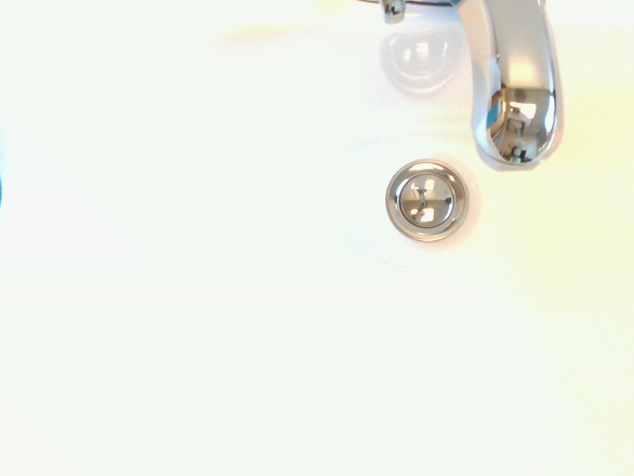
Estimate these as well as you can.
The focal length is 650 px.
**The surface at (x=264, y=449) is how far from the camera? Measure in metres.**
0.428

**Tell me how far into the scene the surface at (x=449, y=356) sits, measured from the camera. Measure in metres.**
0.429

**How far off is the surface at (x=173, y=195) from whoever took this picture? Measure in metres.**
0.447

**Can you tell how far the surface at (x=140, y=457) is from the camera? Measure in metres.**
0.430

